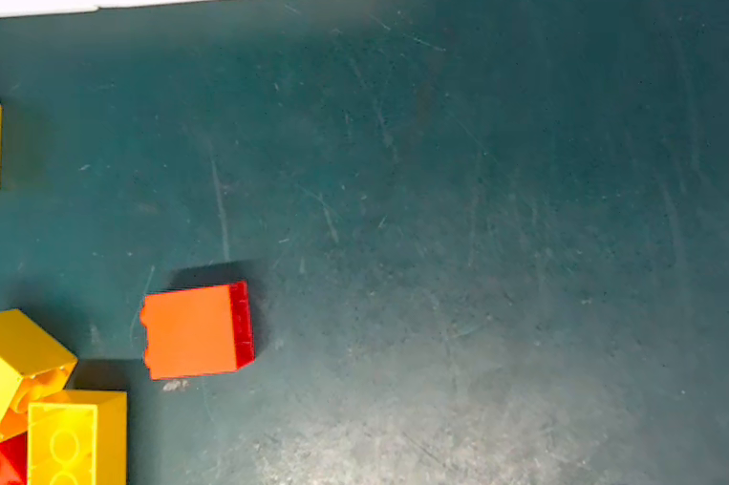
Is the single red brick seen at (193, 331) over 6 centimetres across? Nope
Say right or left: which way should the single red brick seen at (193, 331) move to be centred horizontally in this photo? Right
